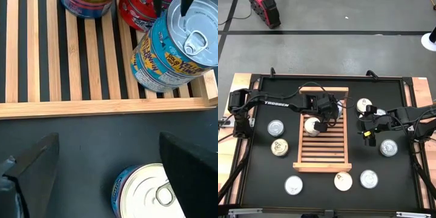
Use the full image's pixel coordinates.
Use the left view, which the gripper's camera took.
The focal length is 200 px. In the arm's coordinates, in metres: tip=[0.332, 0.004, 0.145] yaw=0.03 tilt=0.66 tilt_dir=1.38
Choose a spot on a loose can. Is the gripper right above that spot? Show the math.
Loose can: at (149, 194)
Spot straight below the gripper: (77, 156)
Offset right in the image ≈ 0.079 m
Offset up in the image ≈ -0.043 m
Image right, in the arm's axes = (cos(yaw), sin(yaw)) = (cos(0.03), sin(0.03)) = (1.000, 0.030)
Image up, in the arm's axes = (-sin(yaw), cos(yaw)) = (-0.030, 1.000)
Move = offset right × image right + offset up × image up = 0.079 × (1.000, 0.030) + (-0.043) × (-0.030, 1.000) = (0.080, -0.041) m
New position = tip + move = (0.332, 0.004) + (0.080, -0.041) = (0.412, -0.037) m
Distance to move = √(0.080² + (-0.041)²) = 0.090 m
Lined up (within 0.02 m)? 0.090 ≥ 0.02, so no
